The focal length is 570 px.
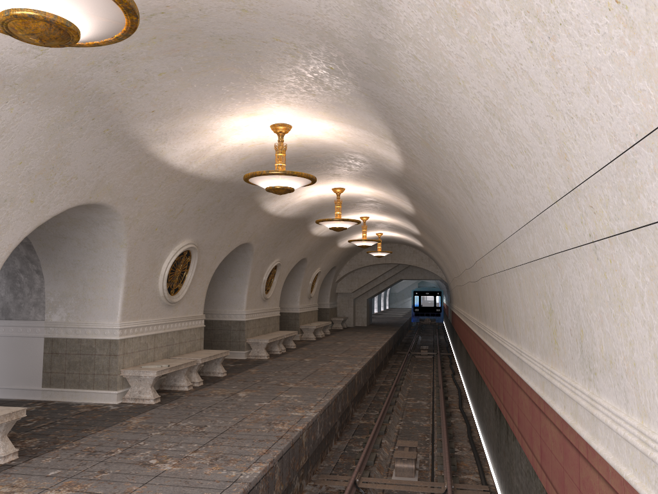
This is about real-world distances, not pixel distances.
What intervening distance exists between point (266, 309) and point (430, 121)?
12300 millimetres

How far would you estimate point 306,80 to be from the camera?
5.91m

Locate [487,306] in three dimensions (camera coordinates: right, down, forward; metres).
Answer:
(2.31, 0.87, 8.32)

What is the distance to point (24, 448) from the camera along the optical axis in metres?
6.24

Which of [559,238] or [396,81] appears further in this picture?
[396,81]

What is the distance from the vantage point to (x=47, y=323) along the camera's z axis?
902 centimetres

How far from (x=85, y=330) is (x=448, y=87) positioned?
7.33 m

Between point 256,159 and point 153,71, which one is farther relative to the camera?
point 256,159

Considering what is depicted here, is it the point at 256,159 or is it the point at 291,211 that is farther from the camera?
the point at 291,211

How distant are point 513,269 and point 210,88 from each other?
3.78m

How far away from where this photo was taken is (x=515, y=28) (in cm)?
223

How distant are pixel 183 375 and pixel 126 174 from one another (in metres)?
4.11

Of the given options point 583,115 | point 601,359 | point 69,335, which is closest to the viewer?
point 583,115

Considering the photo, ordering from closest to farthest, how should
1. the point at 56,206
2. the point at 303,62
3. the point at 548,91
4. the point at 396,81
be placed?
1. the point at 548,91
2. the point at 396,81
3. the point at 303,62
4. the point at 56,206

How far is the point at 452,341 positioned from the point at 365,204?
15.8m

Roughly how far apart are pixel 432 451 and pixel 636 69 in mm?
9645

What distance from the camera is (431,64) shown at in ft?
11.8

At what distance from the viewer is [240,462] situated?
18.9ft

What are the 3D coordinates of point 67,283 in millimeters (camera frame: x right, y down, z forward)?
(-4115, 572, 8976)

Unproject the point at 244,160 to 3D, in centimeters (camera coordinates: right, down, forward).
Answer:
(-136, -139, 918)

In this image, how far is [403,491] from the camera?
8.26 meters

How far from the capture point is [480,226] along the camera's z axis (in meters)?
6.16

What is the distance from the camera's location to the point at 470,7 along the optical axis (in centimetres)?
250
